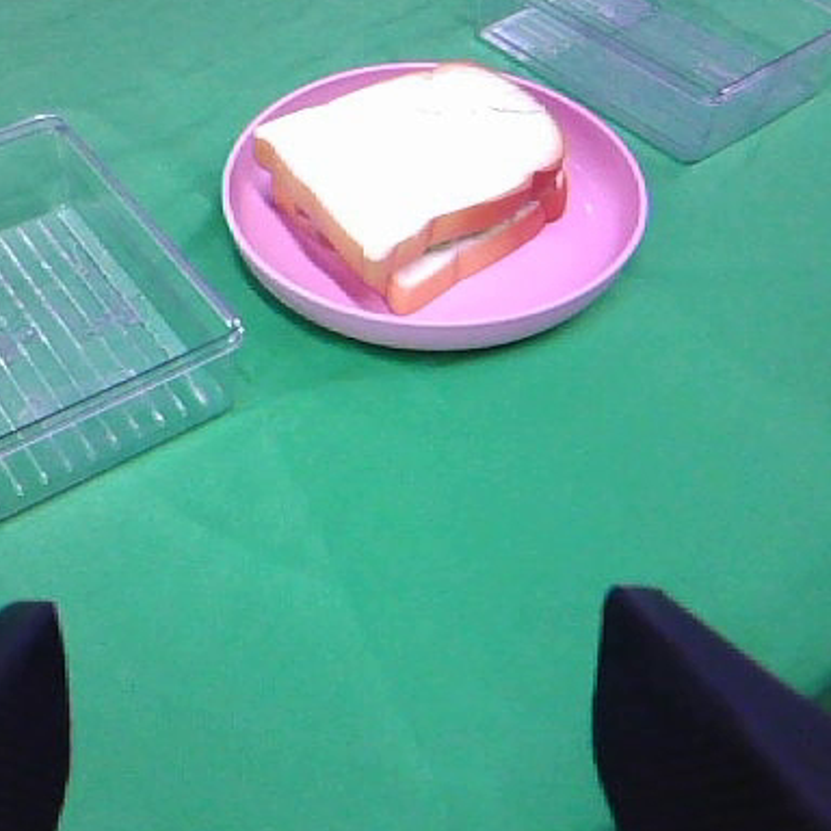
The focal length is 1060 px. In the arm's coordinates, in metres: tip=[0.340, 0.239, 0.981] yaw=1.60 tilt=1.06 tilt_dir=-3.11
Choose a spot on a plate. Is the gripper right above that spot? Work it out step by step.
Plate: pixel (529, 293)
Where the gripper would land: below the image
Offset right in the image ≈ 0.105 m
Offset up in the image ≈ 0.315 m
Image right, in the arm's axes = (cos(yaw), sin(yaw)) = (cos(1.60), sin(1.60)) = (-0.029, 1.000)
Image up, in the arm's axes = (-sin(yaw), cos(yaw)) = (-1.000, -0.029)
Move = offset right × image right + offset up × image up = 0.105 × (-0.029, 1.000) + 0.315 × (-1.000, -0.029) = (-0.318, 0.096) m
Goal = tip + move = (0.340, 0.239) + (-0.318, 0.096) = (0.022, 0.335) m
Distance to move = √((-0.318)² + 0.096²) = 0.332 m
Lined up (within 0.02 m)? 0.332 ≥ 0.02, so no
